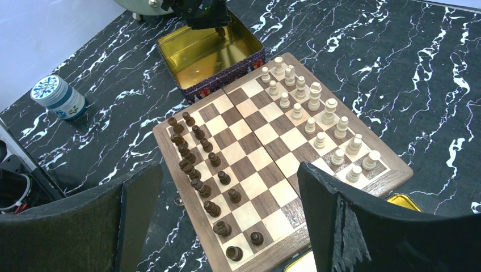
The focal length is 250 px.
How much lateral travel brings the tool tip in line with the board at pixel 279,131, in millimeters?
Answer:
From here, 70 millimeters right.
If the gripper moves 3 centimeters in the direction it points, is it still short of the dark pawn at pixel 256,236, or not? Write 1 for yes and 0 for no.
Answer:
0
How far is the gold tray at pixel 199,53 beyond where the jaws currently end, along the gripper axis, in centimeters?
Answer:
39.7 centimeters or so.
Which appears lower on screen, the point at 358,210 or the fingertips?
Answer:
The point at 358,210 is lower in the image.
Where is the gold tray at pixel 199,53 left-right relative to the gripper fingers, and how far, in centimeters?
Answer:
I'd say 7.6 centimeters left.
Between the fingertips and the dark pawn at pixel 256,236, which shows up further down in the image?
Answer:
In the image, the dark pawn at pixel 256,236 appears further down.
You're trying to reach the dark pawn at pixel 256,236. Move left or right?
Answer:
Hmm, right.
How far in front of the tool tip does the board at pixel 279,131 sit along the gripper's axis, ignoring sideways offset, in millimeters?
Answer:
About 168 millimeters, forward only.
